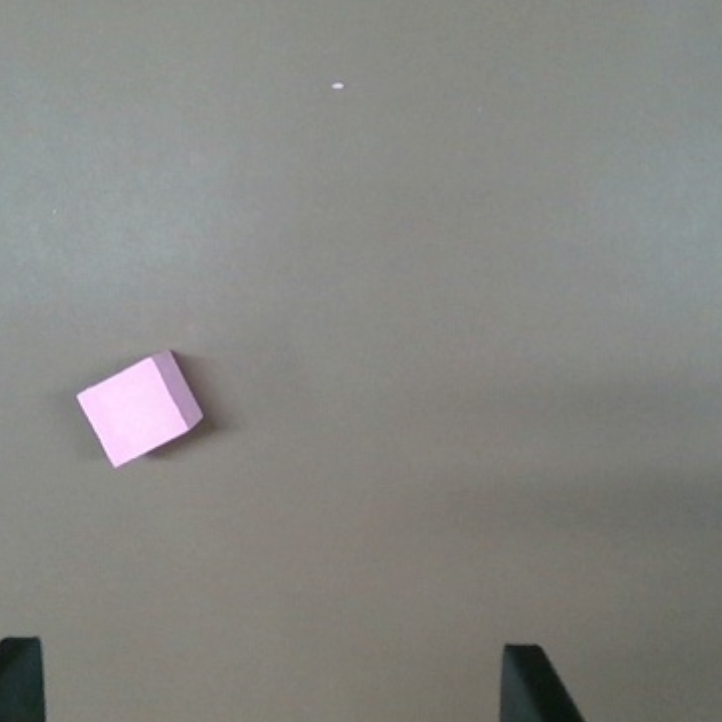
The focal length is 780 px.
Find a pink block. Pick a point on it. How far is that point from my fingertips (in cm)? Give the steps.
Where the fingertips would meet: pixel (273, 685), depth ≈ 16.4 cm
Pink block: pixel (143, 407), depth ≈ 55.5 cm
Forward = object depth − fingertip depth = 55.5 − 16.4 = 39.1 cm
Right of the fingertips ≈ -11.6 cm
Down from the fingertips ≈ -5.0 cm
Total distance = √(forward² + right² + down²) = √(39.1² + (-11.6)² + (-5.0)²) = 41.1 cm
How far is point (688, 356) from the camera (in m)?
0.595
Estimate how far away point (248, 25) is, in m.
0.574
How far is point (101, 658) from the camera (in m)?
0.644
